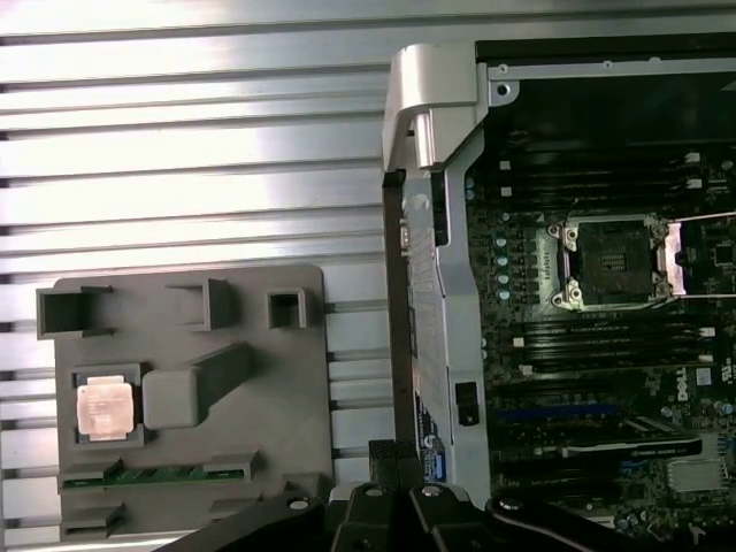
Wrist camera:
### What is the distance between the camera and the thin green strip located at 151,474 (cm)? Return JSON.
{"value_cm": 35.0}

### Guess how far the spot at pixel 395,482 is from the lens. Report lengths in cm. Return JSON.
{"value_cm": 12.9}

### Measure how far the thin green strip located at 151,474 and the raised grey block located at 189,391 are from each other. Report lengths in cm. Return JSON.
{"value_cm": 17.1}

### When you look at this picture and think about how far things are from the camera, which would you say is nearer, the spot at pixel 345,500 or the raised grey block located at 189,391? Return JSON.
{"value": "spot at pixel 345,500"}

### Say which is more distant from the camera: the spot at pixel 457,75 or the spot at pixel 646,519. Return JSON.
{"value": "spot at pixel 646,519"}

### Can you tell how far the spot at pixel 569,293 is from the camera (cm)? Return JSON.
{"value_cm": 35.7}

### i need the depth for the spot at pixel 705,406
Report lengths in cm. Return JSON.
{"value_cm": 35.9}

